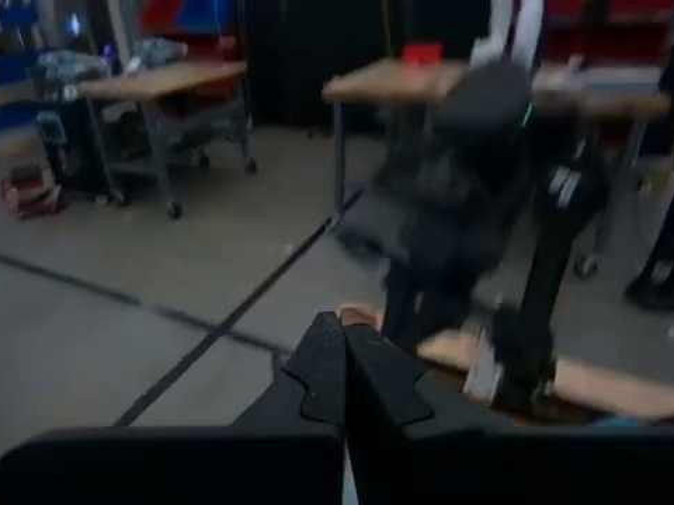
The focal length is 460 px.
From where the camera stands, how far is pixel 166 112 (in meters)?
3.85

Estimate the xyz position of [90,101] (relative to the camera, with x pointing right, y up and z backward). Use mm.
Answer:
(-1906, 1168, -3367)

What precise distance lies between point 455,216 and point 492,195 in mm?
30

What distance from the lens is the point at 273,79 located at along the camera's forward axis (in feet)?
17.24

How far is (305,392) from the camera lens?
67mm

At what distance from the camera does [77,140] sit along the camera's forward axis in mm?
3642

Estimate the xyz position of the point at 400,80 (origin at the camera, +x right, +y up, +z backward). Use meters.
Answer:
(0.410, 1.119, -2.998)

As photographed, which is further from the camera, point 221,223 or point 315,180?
point 315,180

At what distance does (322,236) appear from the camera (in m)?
3.33

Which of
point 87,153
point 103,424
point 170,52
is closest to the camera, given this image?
point 103,424

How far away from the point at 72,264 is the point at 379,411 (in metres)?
3.47

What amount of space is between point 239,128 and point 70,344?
2.78 metres

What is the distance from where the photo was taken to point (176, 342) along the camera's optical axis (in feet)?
7.58

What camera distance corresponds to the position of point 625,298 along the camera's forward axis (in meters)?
2.53

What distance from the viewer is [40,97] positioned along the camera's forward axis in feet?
11.66

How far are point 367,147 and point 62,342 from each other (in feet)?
11.37

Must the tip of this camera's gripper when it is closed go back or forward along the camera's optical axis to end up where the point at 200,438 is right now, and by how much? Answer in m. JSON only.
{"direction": "back", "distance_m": 0.075}

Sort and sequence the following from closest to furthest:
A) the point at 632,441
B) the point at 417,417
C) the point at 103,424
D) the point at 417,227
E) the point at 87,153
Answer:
the point at 632,441 → the point at 417,417 → the point at 417,227 → the point at 103,424 → the point at 87,153

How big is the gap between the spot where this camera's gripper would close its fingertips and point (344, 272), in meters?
2.79

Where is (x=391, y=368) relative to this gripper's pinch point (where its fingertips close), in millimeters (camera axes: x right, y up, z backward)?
(7, 0, 32)

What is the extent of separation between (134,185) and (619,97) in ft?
12.34

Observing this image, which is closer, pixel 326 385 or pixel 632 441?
pixel 632 441

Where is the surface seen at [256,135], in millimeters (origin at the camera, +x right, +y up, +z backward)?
(-1014, 1460, -5614)

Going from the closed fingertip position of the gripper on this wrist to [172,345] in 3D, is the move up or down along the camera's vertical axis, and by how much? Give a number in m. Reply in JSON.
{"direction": "down", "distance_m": 0.466}

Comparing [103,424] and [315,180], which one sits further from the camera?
[315,180]

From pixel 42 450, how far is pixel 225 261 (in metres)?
3.08

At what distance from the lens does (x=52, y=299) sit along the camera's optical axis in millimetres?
2649
